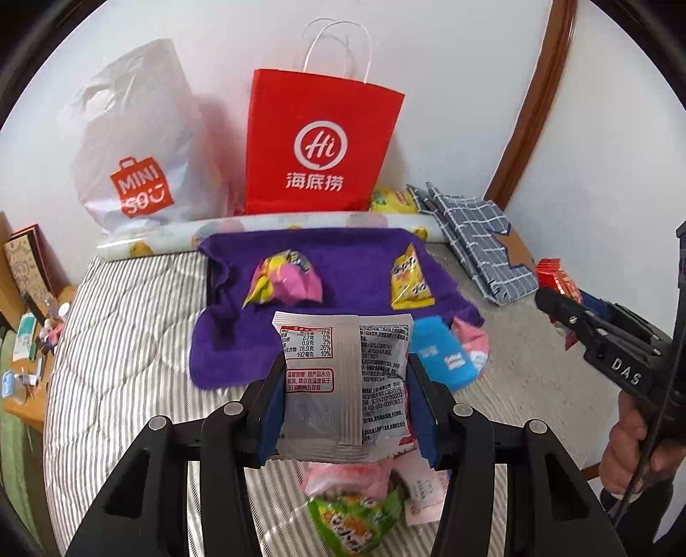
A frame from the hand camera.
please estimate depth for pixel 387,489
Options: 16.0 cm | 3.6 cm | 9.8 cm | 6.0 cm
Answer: 16.0 cm
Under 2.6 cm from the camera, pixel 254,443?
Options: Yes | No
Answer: No
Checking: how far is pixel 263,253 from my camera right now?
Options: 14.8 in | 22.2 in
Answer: 14.8 in
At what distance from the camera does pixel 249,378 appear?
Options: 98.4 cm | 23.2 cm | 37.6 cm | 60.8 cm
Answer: 23.2 cm
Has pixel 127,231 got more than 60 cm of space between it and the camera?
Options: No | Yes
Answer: No
